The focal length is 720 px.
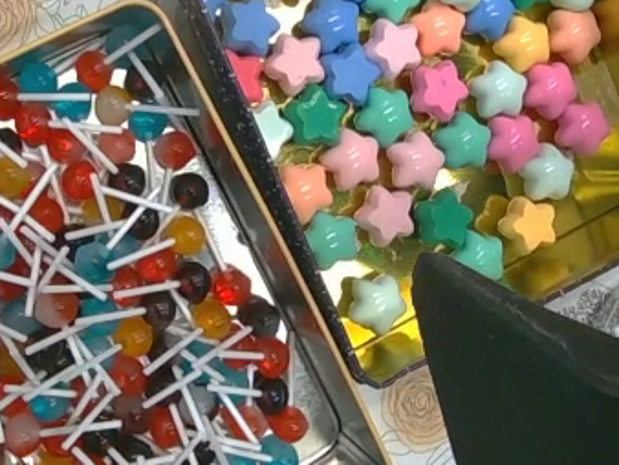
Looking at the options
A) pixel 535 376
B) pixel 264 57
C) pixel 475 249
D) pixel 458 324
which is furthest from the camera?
pixel 475 249

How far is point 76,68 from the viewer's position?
0.249 meters

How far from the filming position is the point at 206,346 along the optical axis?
0.891ft

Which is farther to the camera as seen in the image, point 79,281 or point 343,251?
point 343,251

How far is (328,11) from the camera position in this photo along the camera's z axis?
27.4 cm

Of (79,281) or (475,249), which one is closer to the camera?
(79,281)

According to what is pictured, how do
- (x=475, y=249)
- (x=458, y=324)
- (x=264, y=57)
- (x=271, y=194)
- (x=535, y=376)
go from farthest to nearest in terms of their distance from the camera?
1. (x=475, y=249)
2. (x=264, y=57)
3. (x=271, y=194)
4. (x=458, y=324)
5. (x=535, y=376)

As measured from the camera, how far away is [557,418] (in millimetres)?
96

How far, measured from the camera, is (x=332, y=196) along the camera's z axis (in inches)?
11.06

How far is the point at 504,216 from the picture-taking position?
0.315 m

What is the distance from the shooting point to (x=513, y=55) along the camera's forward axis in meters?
0.305

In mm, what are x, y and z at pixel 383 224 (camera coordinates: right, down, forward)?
(28, -4, 284)

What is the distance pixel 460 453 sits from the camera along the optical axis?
0.430 feet

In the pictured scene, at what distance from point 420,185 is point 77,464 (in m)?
0.167

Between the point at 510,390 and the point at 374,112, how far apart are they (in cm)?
18.8

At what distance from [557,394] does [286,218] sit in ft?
0.492

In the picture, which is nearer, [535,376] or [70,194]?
[535,376]

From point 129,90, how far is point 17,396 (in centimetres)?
11.5

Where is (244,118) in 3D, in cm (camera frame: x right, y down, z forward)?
(-2.1, -3.7, 23.1)

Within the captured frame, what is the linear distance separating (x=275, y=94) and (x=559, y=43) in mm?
125

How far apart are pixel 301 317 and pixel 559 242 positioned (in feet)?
0.396

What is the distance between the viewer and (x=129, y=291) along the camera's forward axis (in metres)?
0.248

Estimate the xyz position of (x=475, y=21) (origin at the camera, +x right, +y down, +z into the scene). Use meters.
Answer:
(0.066, -0.086, 0.296)
